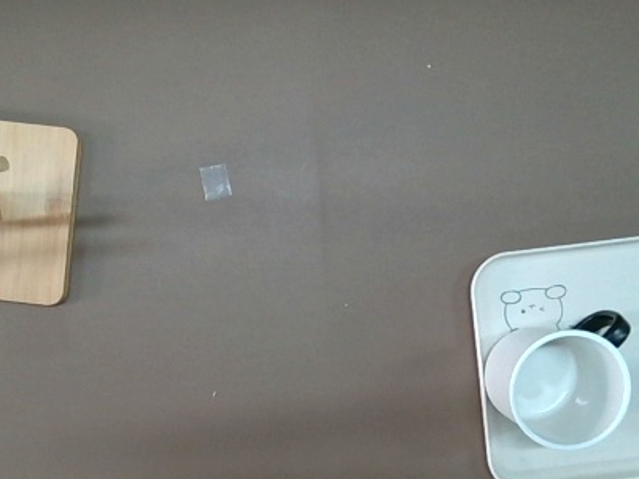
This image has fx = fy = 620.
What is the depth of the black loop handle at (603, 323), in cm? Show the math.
True span ≈ 3.8 cm
Edge pixels: (587, 316), (628, 334)
Apparent span = √((628 - 587)² + (334 - 316)²) = 45 px
Distance from the camera = focal length × true span / apparent span = 620 × 3.8 / 45 = 52.4 cm
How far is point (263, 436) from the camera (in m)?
0.569
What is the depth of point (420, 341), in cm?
56.3
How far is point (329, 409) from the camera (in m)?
0.567
